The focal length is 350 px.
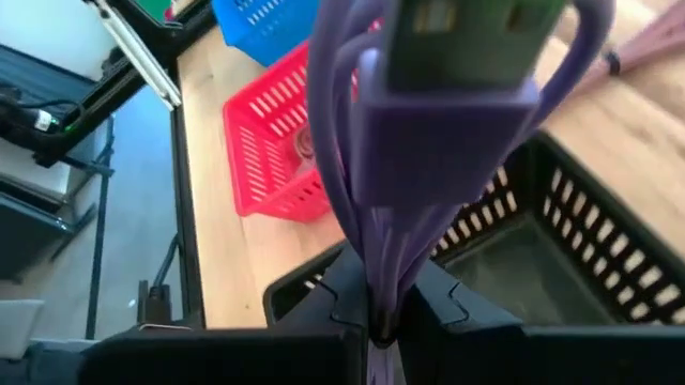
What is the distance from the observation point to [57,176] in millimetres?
2335

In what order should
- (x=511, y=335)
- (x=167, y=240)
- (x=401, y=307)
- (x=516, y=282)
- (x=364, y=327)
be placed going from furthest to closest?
(x=167, y=240) > (x=516, y=282) > (x=401, y=307) > (x=364, y=327) > (x=511, y=335)

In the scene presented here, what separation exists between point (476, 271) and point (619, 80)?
0.14 metres

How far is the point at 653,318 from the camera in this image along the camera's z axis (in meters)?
0.13

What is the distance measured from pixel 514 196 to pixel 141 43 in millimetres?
476

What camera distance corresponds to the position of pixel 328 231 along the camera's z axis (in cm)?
24.4

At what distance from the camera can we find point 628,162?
0.578ft

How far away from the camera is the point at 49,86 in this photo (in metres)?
2.44

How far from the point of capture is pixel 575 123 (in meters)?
0.20

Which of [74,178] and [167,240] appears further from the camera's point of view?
[74,178]

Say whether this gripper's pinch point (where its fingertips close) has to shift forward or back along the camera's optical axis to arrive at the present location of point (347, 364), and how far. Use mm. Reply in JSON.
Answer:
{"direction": "back", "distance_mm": 73}

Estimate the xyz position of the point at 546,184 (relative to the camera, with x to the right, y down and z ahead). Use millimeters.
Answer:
(90, -4, 157)

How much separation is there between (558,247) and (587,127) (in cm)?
7.3

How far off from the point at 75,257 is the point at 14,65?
1.43m

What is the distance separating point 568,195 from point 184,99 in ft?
1.41

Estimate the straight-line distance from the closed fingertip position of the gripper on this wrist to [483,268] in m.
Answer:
0.10

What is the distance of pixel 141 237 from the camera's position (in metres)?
1.75

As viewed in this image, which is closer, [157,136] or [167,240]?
[167,240]

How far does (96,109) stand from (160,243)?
4.339 ft

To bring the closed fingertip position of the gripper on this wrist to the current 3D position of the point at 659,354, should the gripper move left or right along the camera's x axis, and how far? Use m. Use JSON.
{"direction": "right", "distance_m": 0.022}

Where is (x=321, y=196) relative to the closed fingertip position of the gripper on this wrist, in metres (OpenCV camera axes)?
(-0.028, -0.016, 0.118)

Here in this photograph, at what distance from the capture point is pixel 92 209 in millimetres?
2096

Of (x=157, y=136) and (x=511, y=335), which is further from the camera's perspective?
(x=157, y=136)

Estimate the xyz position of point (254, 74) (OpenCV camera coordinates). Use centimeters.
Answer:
(-10.4, -13.0, 37.9)

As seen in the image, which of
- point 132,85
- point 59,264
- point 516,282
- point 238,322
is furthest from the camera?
point 59,264

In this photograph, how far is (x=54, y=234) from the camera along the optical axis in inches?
82.94

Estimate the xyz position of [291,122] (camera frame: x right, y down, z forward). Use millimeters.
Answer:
(-49, -60, 295)
